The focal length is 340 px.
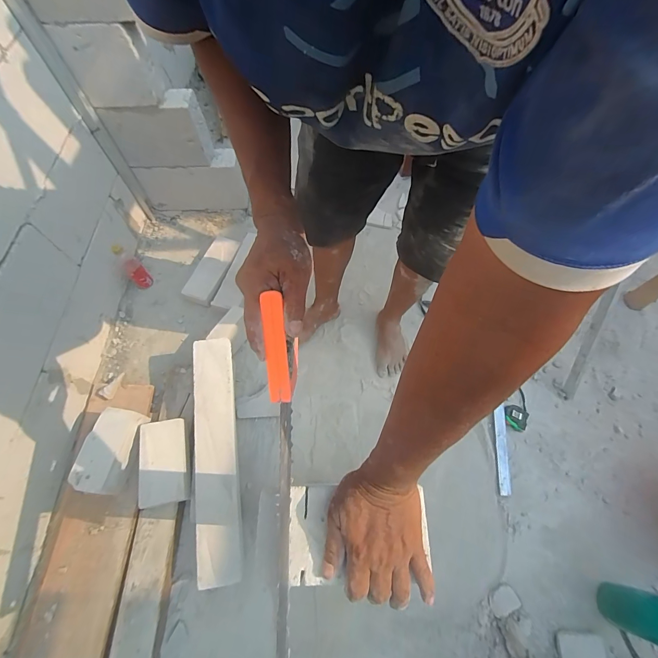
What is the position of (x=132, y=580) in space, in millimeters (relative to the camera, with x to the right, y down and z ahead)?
(-490, 626, 862)

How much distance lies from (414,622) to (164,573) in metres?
0.647

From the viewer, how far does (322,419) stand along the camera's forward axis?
1.072 meters

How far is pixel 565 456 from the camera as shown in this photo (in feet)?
3.415

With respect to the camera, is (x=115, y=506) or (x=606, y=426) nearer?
(x=115, y=506)

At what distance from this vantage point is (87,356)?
107.8cm

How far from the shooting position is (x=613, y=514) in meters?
0.976

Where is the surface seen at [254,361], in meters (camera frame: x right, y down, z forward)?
(-0.249, 0.109, 1.147)

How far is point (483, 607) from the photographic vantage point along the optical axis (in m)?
0.874

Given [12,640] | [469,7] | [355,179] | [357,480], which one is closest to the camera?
[469,7]

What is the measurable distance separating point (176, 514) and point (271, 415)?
0.351 metres

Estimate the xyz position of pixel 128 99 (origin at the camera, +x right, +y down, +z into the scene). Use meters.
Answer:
(-0.590, -0.676, 1.004)

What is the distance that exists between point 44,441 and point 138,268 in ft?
2.005

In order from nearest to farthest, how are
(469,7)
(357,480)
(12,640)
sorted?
(469,7) → (357,480) → (12,640)

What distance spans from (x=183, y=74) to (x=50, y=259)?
58.65 inches

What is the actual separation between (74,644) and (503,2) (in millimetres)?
1285

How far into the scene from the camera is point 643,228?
13.8 cm

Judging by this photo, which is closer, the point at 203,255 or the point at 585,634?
the point at 585,634

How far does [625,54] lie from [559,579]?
1199 mm

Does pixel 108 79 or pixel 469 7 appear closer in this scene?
pixel 469 7

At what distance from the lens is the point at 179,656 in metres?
0.836

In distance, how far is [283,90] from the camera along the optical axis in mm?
267

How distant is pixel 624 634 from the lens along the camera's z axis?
0.873 m
